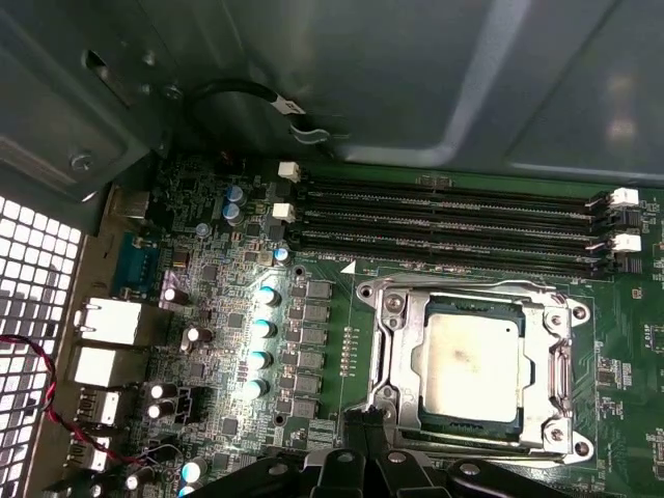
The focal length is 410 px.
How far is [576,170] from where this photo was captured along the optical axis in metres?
0.188

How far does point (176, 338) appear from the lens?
0.190m

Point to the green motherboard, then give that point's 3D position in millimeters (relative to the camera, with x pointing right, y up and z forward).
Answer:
(323, 343), at (-3, -39, 180)

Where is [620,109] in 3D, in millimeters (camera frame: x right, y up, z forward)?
(102, 51, 143)

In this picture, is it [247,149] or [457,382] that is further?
[247,149]

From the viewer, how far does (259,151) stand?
0.205 meters

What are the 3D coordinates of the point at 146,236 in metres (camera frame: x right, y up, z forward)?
(-0.089, 0.009, 0.199)

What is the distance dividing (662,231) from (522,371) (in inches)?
3.72

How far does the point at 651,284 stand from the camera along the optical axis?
0.181 m

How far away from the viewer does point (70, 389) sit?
0.541 ft

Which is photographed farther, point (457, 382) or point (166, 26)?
point (457, 382)

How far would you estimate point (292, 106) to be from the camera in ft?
0.540

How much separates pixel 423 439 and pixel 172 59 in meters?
0.177

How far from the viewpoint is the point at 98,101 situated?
5.07 inches

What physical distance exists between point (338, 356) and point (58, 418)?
0.106 metres

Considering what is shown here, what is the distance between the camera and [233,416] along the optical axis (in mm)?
181

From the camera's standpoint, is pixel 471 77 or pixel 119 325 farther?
pixel 119 325

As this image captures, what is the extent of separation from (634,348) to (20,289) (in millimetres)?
242
